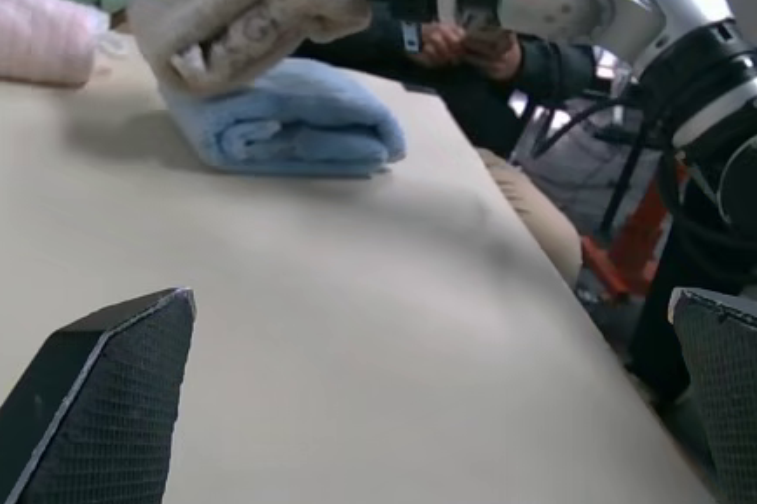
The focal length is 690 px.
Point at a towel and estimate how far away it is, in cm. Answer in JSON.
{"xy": [306, 119], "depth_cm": 46.1}
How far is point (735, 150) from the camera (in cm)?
34.8
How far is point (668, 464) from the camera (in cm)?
27.4
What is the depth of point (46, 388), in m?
0.068
